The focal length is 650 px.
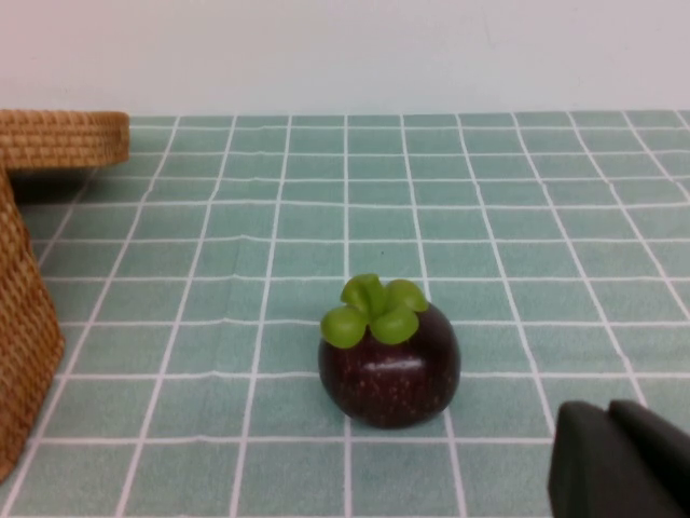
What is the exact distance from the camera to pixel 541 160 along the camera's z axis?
514mm

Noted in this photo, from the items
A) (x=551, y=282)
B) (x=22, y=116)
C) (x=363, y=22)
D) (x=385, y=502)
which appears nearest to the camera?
(x=385, y=502)

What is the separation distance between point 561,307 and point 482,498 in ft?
0.46

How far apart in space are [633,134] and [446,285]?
0.27 meters

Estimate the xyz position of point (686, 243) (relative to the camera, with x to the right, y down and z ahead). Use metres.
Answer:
(0.224, -0.020, 0.430)

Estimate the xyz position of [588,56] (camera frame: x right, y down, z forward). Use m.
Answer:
(0.203, -0.180, 0.548)

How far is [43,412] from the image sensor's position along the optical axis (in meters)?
0.32

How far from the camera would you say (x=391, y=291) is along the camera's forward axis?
0.970 ft

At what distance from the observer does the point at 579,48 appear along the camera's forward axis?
54.3cm

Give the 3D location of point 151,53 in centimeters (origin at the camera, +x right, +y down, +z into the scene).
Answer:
(-15.4, -17.7, 53.2)

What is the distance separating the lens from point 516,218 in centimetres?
45.0

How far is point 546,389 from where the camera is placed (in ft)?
1.08

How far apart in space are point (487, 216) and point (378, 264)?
3.77 inches

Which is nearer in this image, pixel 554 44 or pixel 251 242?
pixel 251 242

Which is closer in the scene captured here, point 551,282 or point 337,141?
point 551,282

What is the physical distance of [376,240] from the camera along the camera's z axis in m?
0.43

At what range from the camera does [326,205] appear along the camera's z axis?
1.511 feet

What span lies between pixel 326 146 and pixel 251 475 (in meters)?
0.31

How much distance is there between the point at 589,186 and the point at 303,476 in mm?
318

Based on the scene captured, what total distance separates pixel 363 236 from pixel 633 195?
0.663 ft

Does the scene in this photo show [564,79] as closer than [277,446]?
No

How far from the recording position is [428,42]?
0.53m

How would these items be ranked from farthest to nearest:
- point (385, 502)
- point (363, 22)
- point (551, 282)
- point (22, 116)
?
point (363, 22)
point (551, 282)
point (22, 116)
point (385, 502)
